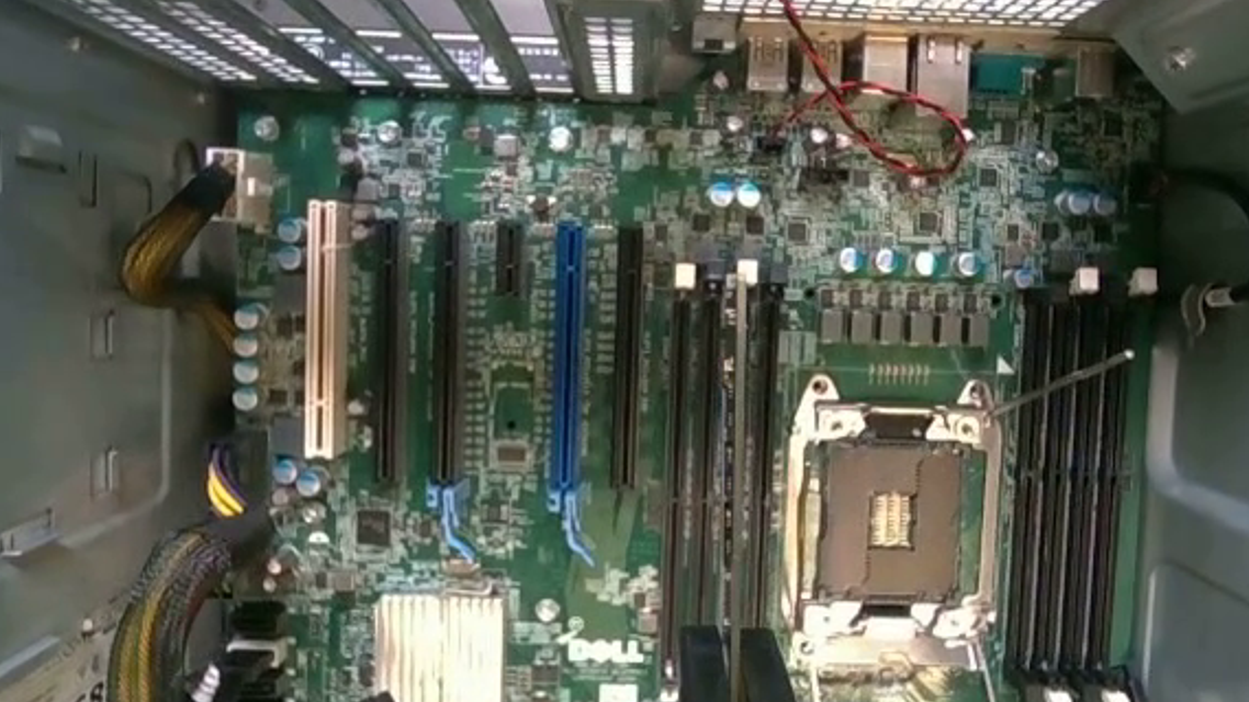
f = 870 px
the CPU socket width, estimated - 3.0 inches
